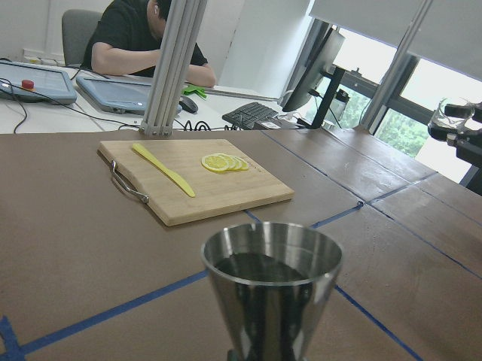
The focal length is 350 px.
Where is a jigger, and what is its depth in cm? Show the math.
Pixel: (261, 313)
Endpoints: (215, 291), (330, 291)
Size in the image = 330 - 215 = 115 px
True size: about 6.3 cm
Distance = focal length * true size / size in the image = 350 * 6.3 / 115 = 19.2 cm
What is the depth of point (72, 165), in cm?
57.3
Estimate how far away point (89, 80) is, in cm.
114.8
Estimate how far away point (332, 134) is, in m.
1.38
